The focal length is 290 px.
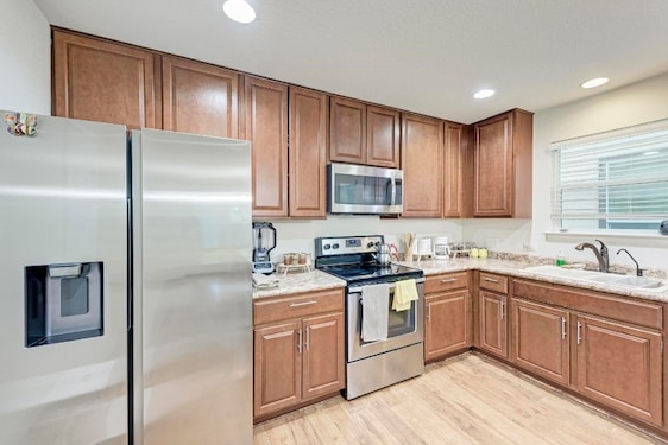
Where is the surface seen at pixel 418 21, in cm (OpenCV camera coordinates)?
(46, -109, 154)

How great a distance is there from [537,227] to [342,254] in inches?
80.3

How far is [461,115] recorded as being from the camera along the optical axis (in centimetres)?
304

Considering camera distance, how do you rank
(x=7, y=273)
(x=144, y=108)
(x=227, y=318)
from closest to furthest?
(x=7, y=273)
(x=227, y=318)
(x=144, y=108)

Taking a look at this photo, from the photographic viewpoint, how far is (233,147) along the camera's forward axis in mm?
1545

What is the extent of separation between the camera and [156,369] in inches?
55.0

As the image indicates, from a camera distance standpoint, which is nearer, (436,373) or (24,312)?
(24,312)

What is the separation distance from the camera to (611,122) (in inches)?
95.7

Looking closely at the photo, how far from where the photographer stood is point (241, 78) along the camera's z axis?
214cm

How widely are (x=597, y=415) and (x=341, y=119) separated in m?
2.90

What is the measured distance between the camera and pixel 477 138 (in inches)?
128

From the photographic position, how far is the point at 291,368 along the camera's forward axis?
2.01 metres

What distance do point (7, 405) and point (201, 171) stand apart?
1.15 meters

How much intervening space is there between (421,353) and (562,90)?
8.34 feet

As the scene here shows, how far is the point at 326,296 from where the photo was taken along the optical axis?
83.5 inches

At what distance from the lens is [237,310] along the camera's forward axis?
1562mm

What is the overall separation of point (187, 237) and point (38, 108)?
1.04 meters

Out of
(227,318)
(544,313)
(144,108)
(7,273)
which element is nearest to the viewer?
(7,273)

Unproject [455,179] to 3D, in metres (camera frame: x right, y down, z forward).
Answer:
(1.39, -0.49, 3.28)

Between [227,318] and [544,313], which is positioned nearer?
[227,318]

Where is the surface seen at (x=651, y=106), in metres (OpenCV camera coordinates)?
(2.48, -0.91, 2.20)

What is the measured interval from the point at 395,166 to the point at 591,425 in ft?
7.80

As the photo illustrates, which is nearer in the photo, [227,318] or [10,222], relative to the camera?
[10,222]
